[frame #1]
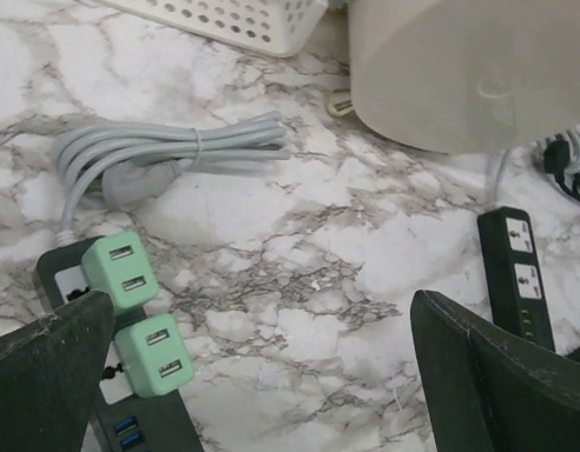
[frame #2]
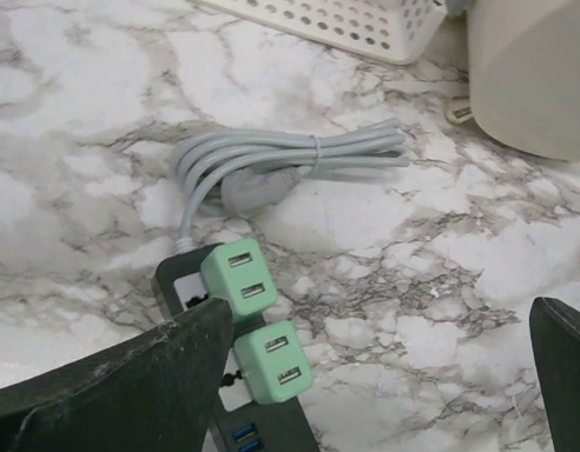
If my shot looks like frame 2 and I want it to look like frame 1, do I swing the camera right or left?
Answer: right
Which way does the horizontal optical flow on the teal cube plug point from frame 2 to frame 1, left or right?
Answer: left
